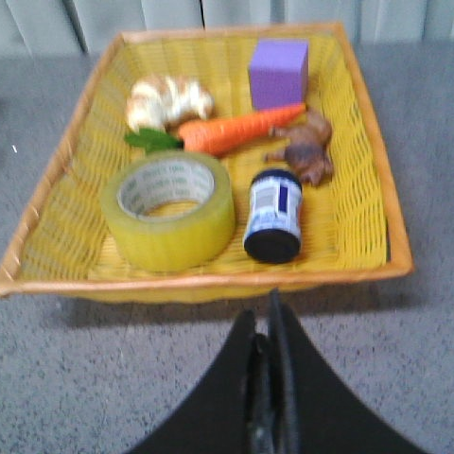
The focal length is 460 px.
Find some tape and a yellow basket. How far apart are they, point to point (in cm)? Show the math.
Tape: at (179, 241), depth ≈ 36.5 cm
Yellow basket: at (61, 251), depth ≈ 37.8 cm
Gap across the image ≈ 9.6 cm
Depth gap = 37.8 - 36.5 = 1.3 cm
Straight-line distance = sqrt(gap across the image^2 + depth gap^2) = sqrt(9.6^2 + 1.3^2) = 9.7 cm
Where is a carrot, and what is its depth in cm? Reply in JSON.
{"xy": [217, 136], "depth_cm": 47.9}
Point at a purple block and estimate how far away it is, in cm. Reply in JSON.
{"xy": [280, 61], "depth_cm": 51.2}
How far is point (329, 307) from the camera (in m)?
0.368
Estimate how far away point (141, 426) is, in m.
0.310
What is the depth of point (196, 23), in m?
0.695
